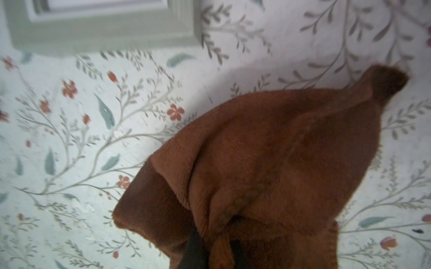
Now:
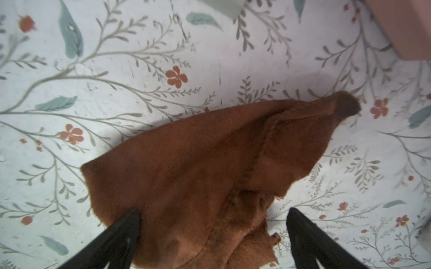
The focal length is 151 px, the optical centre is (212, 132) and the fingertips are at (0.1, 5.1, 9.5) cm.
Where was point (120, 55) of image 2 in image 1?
[134, 114]
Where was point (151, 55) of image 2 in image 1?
[153, 104]
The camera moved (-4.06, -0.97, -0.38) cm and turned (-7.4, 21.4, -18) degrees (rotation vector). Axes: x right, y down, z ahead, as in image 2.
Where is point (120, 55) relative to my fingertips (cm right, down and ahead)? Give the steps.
Same point in image 1: (134, 114)
Lens distortion: small
With the camera's turn undone = (134, 114) rotated by (7.4, -21.4, 18) degrees = (54, 40)
Parallax in x = 54 - 120 = -66 px
Pixels from centre = 54 - 212 = -158 px
Depth = (focal length * move right - pixels from centre * move ahead) / parallax = (151 * (-4.06) - (-158) * (-0.38)) / (-66) = (-613.06 - 60.04) / (-66) = -673.1 / (-66) = 10.2 cm
Right of the camera: about -6.3 cm
Down from the camera: about -4.8 cm
From the fingertips = (right, down, depth) - fingertips = (-6.3, -4.8, 10.2) - (0.1, 5.1, 9.5) = (-6.4, -9.9, 0.7) cm
Would closing now pinch that exact spot? no
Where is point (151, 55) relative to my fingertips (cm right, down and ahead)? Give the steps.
Same point in image 1: (153, 104)
Lens distortion: small
With the camera's turn undone = (153, 104) rotated by (7.4, -21.4, 18) degrees = (89, 40)
Parallax in x = 89 - 151 = -62 px
Pixels from centre = 89 - 212 = -123 px
Depth = (focal length * move right - pixels from centre * move ahead) / parallax = (151 * (-4.06) - (-123) * (-0.38)) / (-62) = (-613.06 - 46.74) / (-62) = -659.8 / (-62) = 10.6 cm
Right of the camera: about -4.3 cm
Down from the camera: about -5.0 cm
From the fingertips = (right, down, depth) - fingertips = (-4.3, -5.0, 10.6) - (0.1, 5.1, 9.5) = (-4.4, -10.1, 1.1) cm
Would closing now pinch that exact spot? no
